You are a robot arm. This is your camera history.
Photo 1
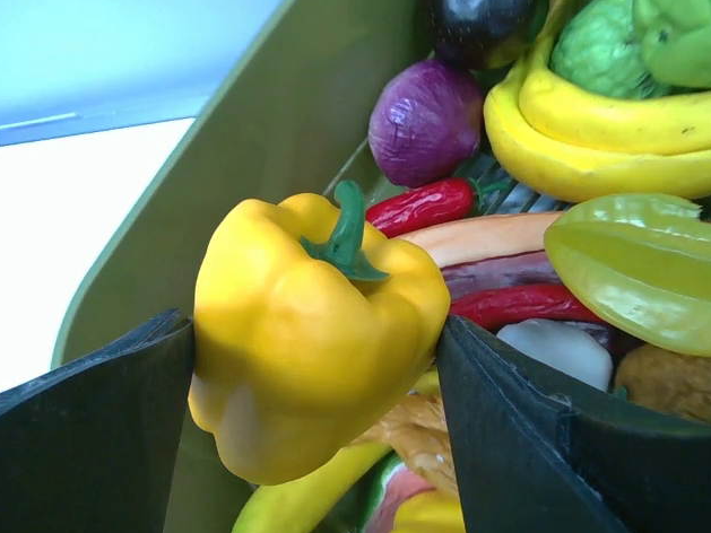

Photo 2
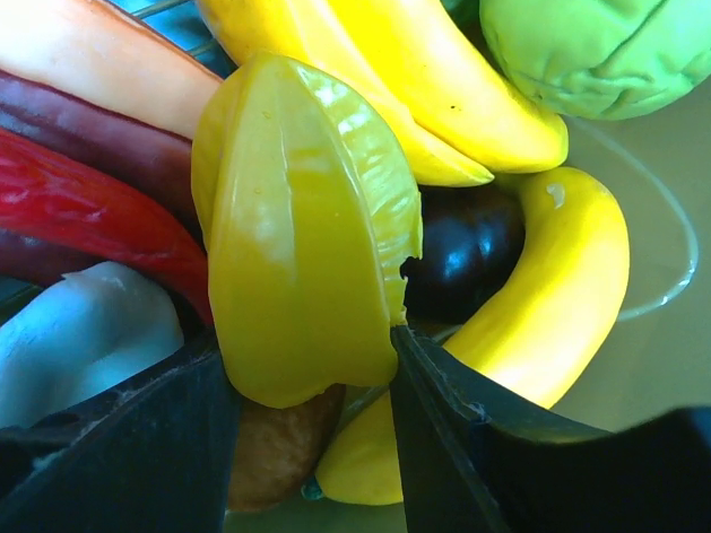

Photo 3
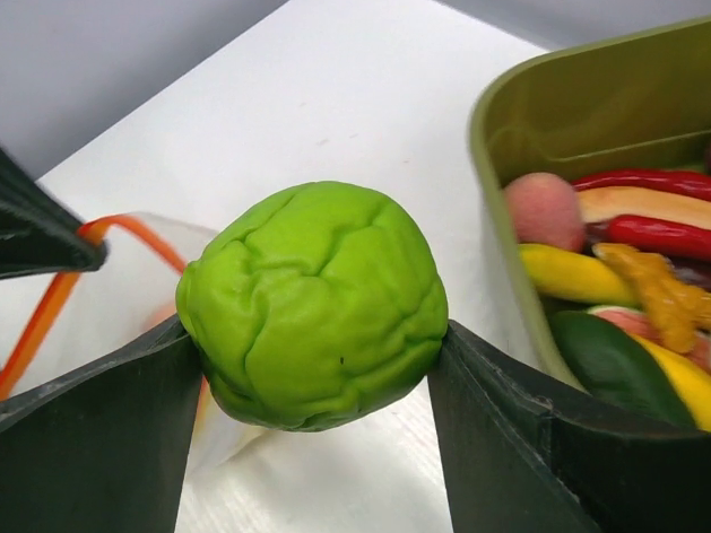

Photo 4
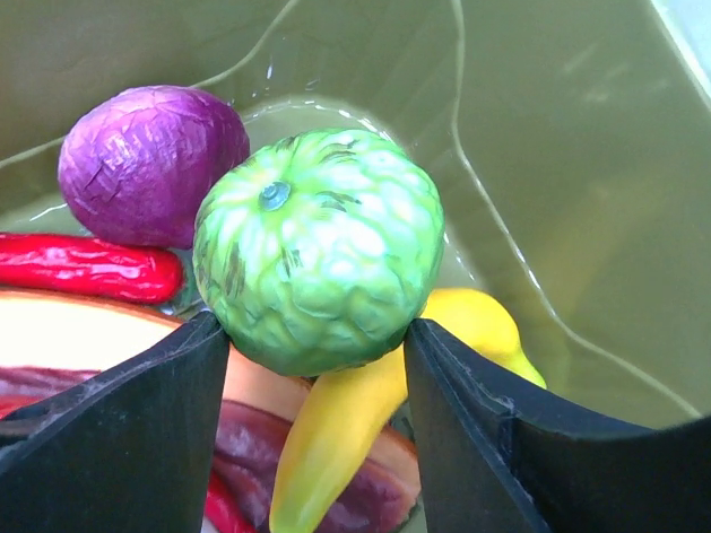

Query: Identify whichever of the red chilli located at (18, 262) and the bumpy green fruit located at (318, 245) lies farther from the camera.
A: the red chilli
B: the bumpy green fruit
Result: A
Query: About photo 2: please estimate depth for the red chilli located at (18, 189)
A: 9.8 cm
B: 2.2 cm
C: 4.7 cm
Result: A
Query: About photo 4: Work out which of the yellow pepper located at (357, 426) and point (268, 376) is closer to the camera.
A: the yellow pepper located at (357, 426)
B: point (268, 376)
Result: A
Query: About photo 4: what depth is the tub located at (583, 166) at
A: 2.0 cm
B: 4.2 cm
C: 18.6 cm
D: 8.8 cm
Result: C
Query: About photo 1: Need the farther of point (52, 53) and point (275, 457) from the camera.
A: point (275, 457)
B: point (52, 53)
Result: B
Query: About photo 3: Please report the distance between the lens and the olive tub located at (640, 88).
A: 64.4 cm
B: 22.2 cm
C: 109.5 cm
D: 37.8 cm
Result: D
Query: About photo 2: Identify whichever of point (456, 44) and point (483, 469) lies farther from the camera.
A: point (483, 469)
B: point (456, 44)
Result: B
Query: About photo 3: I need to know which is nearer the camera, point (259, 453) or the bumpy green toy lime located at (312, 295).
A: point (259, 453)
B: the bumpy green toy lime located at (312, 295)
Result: B
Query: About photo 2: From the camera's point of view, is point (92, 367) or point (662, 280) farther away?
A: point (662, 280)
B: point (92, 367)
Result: A
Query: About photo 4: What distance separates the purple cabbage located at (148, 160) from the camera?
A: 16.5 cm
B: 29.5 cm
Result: A
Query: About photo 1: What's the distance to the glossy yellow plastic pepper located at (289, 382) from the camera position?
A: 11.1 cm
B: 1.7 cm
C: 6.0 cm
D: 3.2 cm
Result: A
